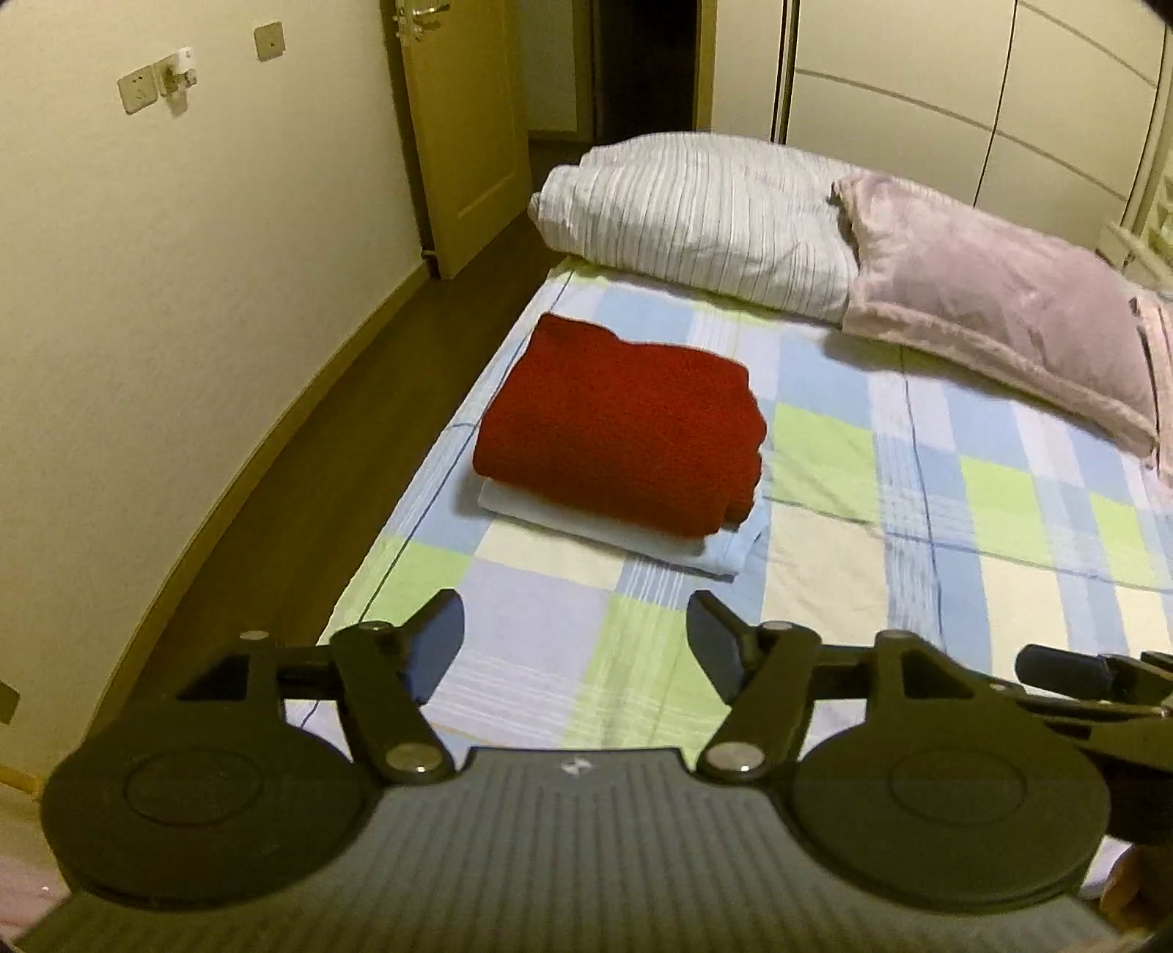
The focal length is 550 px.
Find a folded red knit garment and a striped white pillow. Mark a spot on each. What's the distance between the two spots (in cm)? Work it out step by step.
Folded red knit garment: pixel (620, 426), depth ~ 54.5 cm
Striped white pillow: pixel (704, 221), depth ~ 80.2 cm
Gap in the image plane ~ 39.8 cm
Depth gap = 80.2 - 54.5 = 25.7 cm
Distance = sqrt(gap in the image plane**2 + depth gap**2) = sqrt(39.8**2 + 25.7**2) = 47.4 cm
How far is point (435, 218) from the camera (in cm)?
178.4
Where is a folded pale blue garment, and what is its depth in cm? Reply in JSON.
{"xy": [704, 548], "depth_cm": 53.6}
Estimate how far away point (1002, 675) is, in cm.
44.0
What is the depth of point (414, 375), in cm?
163.5
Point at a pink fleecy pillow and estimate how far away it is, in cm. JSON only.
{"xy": [1005, 308], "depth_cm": 65.4}
